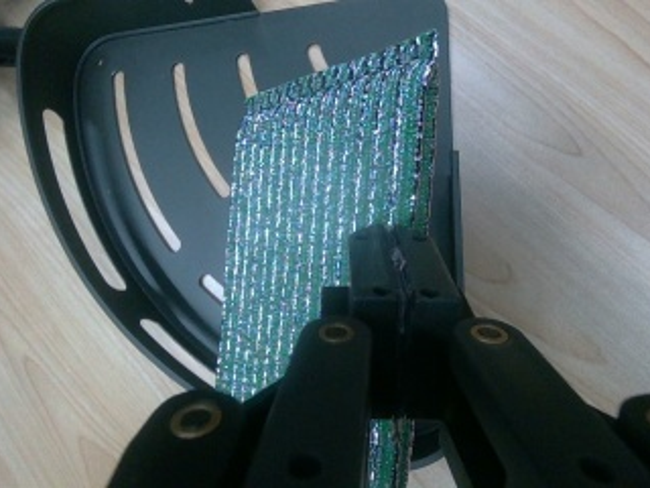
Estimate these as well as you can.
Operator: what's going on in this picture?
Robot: a black gripper is holding a shiny green and silver striped piece of material over a dark slotted corner tray on a light wood-grain surface.
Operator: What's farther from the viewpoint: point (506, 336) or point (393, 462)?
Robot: point (393, 462)
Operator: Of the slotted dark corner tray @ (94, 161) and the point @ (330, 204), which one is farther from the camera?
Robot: slotted dark corner tray
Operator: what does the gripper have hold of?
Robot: a sparkly green and silver ribbed item
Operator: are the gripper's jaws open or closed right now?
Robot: closed
